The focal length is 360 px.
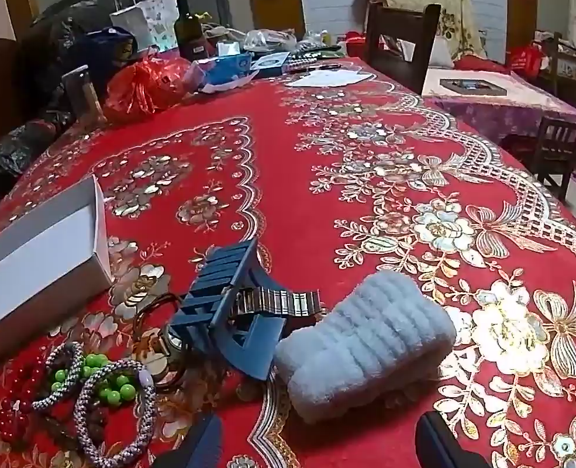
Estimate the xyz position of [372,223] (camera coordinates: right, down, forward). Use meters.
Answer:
(0.065, -0.009, 0.278)

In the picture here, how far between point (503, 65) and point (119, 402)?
141.18 inches

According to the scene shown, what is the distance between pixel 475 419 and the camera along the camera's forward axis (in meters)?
0.14

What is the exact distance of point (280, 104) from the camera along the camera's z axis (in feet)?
1.94

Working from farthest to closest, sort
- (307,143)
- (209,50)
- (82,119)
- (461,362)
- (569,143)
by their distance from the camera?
(569,143)
(209,50)
(82,119)
(307,143)
(461,362)

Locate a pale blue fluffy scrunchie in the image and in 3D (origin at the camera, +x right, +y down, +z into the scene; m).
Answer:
(362, 344), at (0.032, 0.047, 0.148)

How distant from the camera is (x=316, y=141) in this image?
1.404 feet

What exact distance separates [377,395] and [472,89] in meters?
2.07

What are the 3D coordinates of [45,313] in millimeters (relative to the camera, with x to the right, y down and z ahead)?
(-201, 51, 244)

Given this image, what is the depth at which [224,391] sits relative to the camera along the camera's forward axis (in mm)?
179

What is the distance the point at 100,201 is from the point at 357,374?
340 mm

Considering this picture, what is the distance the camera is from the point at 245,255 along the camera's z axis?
0.604ft

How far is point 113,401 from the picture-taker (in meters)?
0.18

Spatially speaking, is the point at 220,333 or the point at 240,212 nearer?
the point at 220,333

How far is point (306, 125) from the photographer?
0.48 m

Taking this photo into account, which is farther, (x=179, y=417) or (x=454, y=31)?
(x=454, y=31)

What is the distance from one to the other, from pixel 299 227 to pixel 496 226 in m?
0.16

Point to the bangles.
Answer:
(117,413)

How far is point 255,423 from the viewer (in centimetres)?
16.1

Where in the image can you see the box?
(0, 285)
